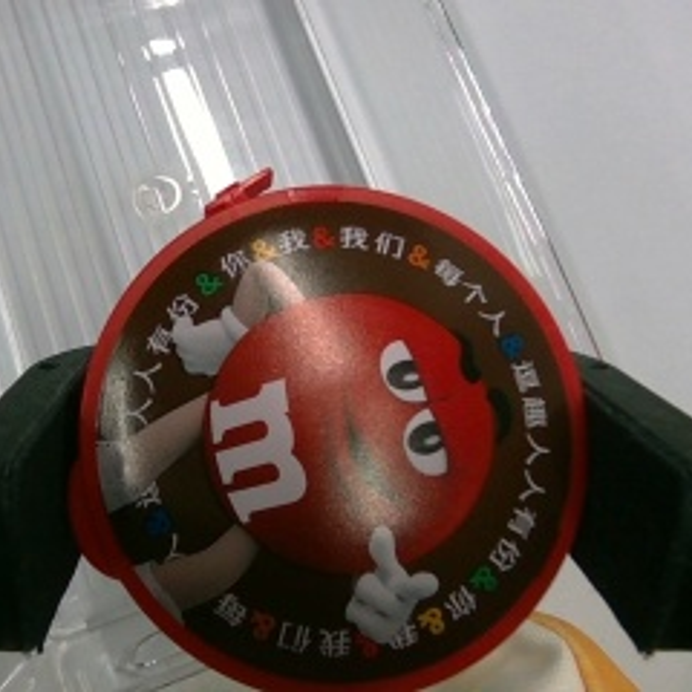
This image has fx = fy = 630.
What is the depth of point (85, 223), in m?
0.213
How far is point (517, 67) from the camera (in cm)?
23.9
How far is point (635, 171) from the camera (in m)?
0.234
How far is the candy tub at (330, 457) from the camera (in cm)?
8.2
